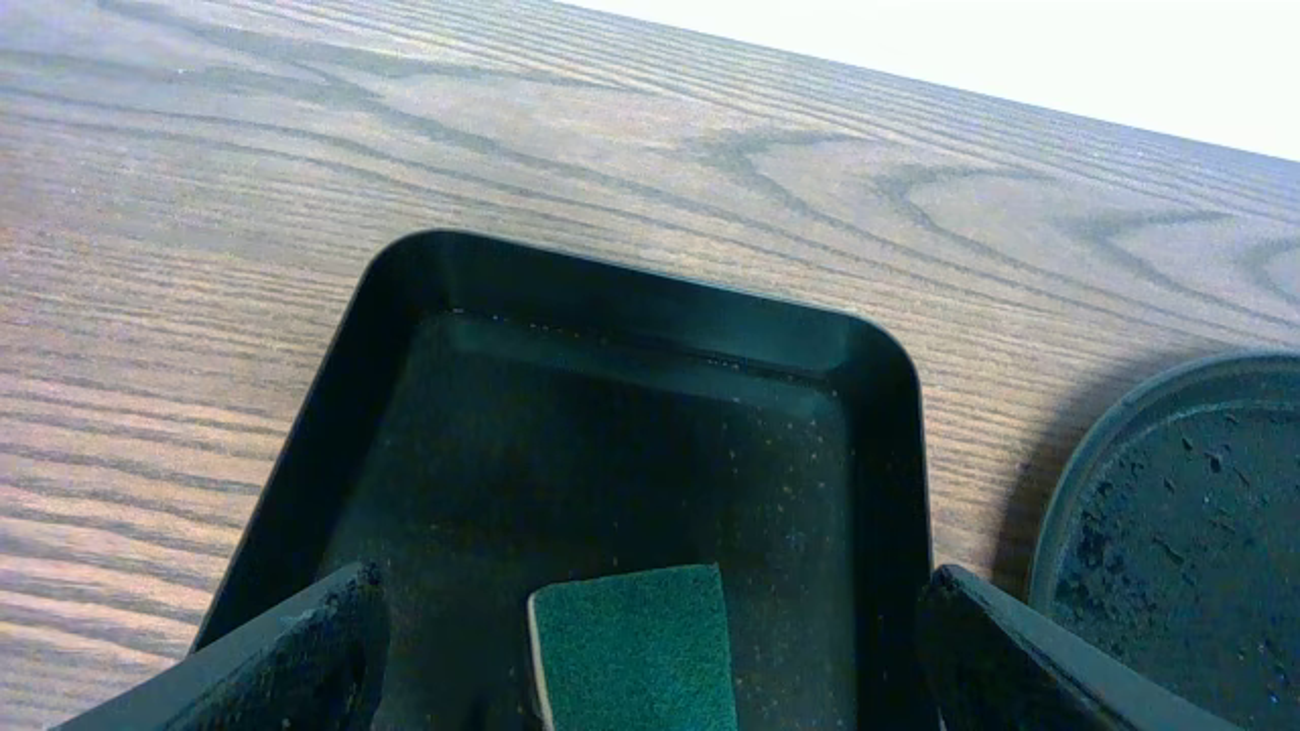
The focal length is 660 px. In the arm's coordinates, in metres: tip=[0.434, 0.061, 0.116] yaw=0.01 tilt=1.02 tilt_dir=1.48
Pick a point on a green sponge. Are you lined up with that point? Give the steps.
Green sponge: at (630, 630)
Where the gripper would land if it went straight down: (591, 677)
Error right in the image ≈ 0.009 m
Error up in the image ≈ 0.012 m
Image right, in the arm's axes = (cos(yaw), sin(yaw)) = (cos(0.01), sin(0.01)) = (1.000, 0.010)
Image up, in the arm's axes = (-sin(yaw), cos(yaw)) = (-0.010, 1.000)
Move = error right × image right + error up × image up = 0.009 × (1.000, 0.010) + 0.012 × (-0.010, 1.000) = (0.009, 0.012) m
New position = tip + move = (0.434, 0.061) + (0.009, 0.012) = (0.443, 0.073) m
Distance to move = √(0.009² + 0.012²) = 0.015 m
Lined up (within 0.02 m)? 0.015 < 0.02, so yes
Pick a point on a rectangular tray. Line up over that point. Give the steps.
Rectangular tray: at (579, 419)
Where the gripper would land if it went straight down: (591, 677)
Error right in the image ≈ -0.007 m
Error up in the image ≈ 0.090 m
Image right, in the arm's axes = (cos(yaw), sin(yaw)) = (cos(0.01), sin(0.01)) = (1.000, 0.010)
Image up, in the arm's axes = (-sin(yaw), cos(yaw)) = (-0.010, 1.000)
Move = error right × image right + error up × image up = -0.007 × (1.000, 0.010) + 0.090 × (-0.010, 1.000) = (-0.008, 0.090) m
New position = tip + move = (0.434, 0.061) + (-0.008, 0.090) = (0.426, 0.151) m
Distance to move = √((-0.008)² + 0.090²) = 0.090 m
Lined up to begin with (within 0.02 m)? 0.090 ≥ 0.02, so no
